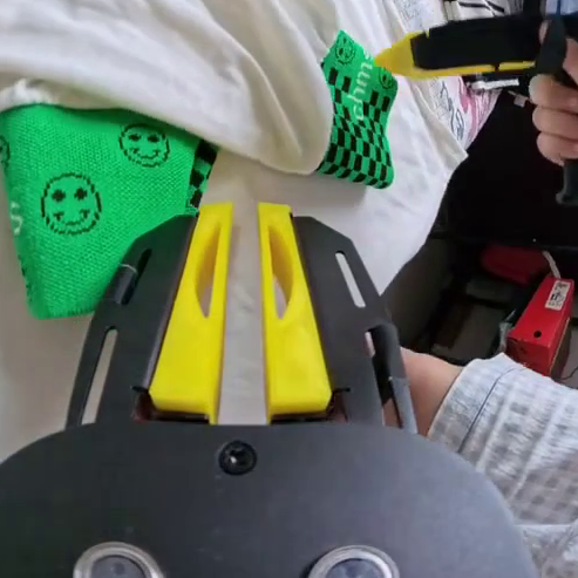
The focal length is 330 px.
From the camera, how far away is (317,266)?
97 millimetres

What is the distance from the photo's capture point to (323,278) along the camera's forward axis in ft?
0.307

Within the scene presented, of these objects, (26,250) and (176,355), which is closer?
(176,355)

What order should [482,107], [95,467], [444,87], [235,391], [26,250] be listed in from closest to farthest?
[95,467], [26,250], [235,391], [444,87], [482,107]

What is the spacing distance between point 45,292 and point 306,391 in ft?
0.316

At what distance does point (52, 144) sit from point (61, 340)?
9.4 cm

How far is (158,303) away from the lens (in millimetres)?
81

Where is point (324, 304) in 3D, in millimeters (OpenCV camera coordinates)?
(9, 4, 88)

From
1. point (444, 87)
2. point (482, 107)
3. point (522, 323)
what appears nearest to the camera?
point (444, 87)

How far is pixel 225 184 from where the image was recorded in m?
0.172

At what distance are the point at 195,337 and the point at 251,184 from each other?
0.417 ft

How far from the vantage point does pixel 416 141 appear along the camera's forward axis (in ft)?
0.956

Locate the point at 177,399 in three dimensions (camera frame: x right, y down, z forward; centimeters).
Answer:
(-2.3, 2.4, 6.7)

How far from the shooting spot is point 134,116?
111 mm

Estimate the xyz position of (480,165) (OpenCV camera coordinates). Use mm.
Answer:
(667, -375, 978)

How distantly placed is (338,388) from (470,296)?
5.038 feet

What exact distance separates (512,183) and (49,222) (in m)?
1.210

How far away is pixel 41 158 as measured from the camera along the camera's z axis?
9.0cm

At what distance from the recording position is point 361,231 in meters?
0.255

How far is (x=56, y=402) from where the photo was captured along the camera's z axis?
0.462 feet

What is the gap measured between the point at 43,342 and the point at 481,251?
1.274 m

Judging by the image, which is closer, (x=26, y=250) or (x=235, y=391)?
(x=26, y=250)
